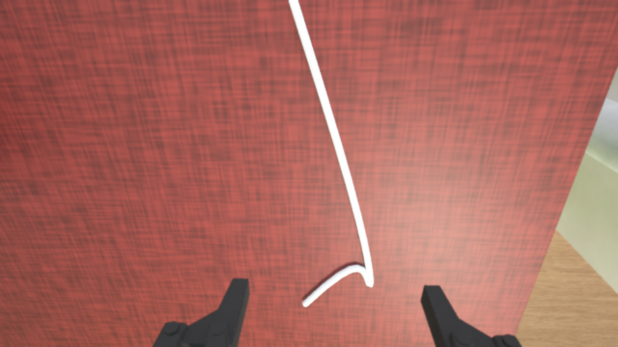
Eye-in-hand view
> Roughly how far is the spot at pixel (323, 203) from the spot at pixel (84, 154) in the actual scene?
20.5 centimetres
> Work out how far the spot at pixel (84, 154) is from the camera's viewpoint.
28.9 centimetres
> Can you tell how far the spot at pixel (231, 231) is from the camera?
31.9 centimetres
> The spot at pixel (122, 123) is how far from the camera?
27.4 centimetres
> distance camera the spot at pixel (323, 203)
29.9 centimetres
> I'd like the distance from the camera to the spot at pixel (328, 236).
31.5 centimetres
